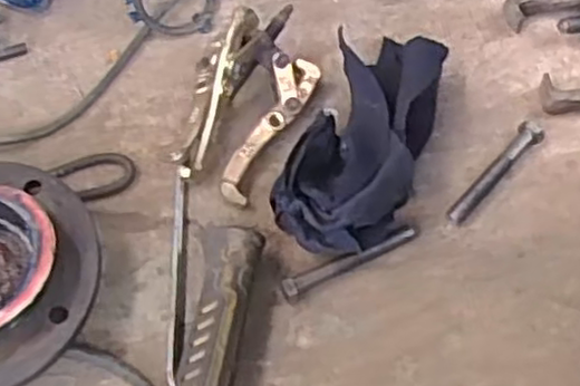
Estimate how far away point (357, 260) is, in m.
0.49
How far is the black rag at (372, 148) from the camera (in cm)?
53.4
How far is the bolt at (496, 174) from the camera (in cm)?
53.4
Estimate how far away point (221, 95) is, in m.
0.52
